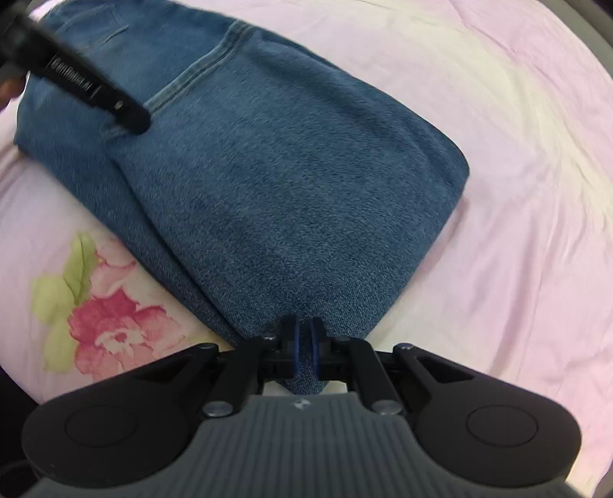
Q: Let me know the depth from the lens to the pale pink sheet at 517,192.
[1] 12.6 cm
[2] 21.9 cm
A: [2] 21.9 cm
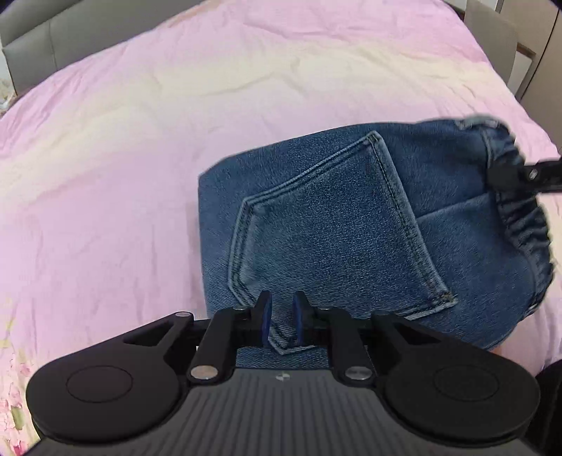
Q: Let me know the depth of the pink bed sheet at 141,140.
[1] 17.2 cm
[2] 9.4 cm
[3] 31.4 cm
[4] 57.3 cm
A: [3] 31.4 cm
